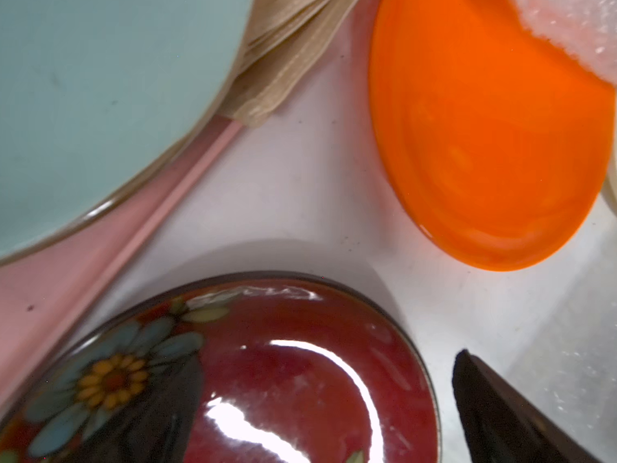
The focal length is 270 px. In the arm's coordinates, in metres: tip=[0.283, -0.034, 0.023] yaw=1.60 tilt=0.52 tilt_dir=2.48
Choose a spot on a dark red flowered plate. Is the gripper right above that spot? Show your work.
Dark red flowered plate: at (296, 376)
Going straight down, the gripper lands at: (314, 349)
Gap right in the image ≈ -0.007 m
Gap up in the image ≈ -0.011 m
Image right, in the arm's axes = (cos(yaw), sin(yaw)) = (cos(1.60), sin(1.60)) = (-0.029, 1.000)
Image up, in the arm's axes = (-sin(yaw), cos(yaw)) = (-1.000, -0.029)
Move = gap right × image right + gap up × image up = -0.007 × (-0.029, 1.000) + (-0.011) × (-1.000, -0.029) = (0.011, -0.007) m
Target = tip + move = (0.283, -0.034) + (0.011, -0.007) = (0.294, -0.041) m
Length of the move = √(0.011² + (-0.007)²) = 0.013 m
Lined up (within 0.02 m)? 0.013 < 0.02, so yes
